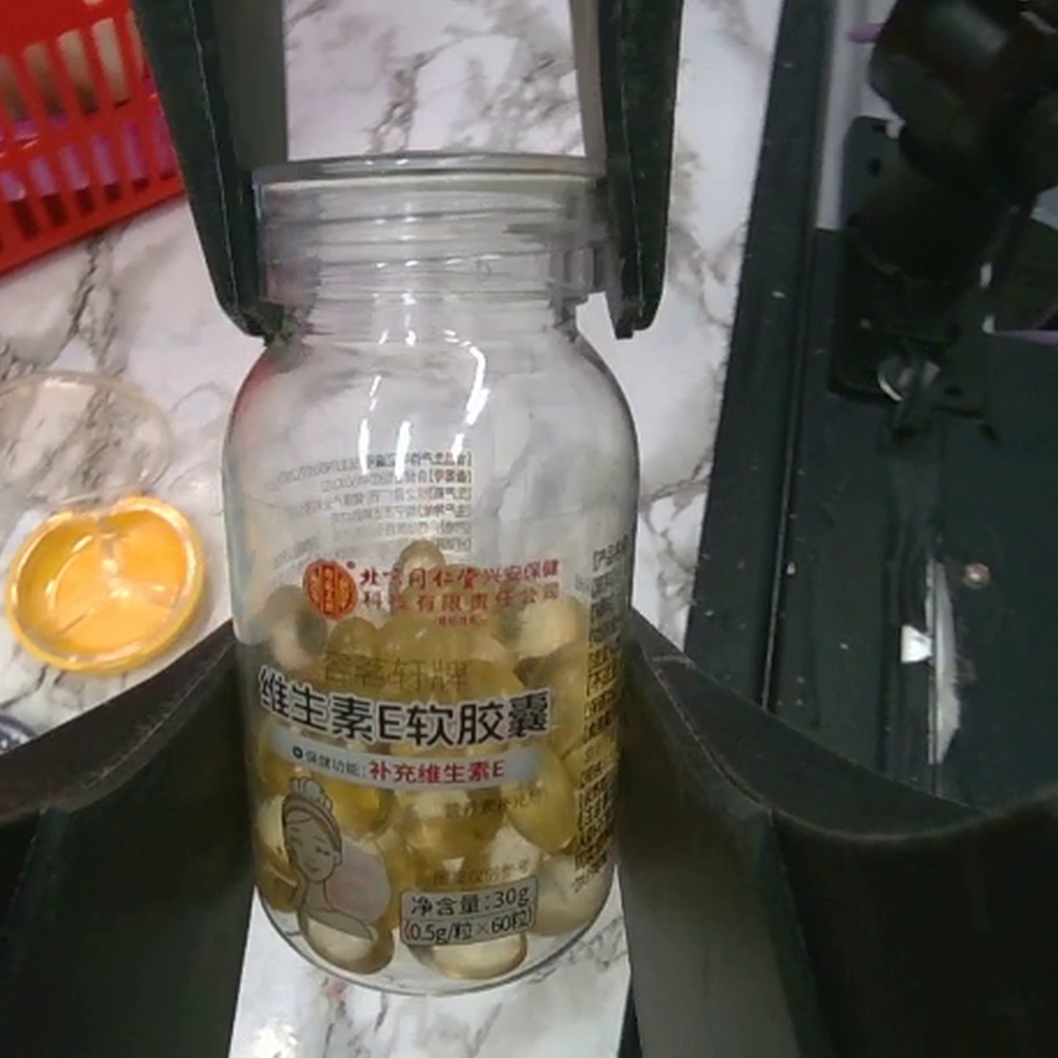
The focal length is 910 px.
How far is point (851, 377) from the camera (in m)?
0.418
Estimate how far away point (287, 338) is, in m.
0.101
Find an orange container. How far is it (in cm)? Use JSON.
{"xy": [107, 580], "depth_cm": 35.6}
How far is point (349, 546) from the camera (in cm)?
9.6
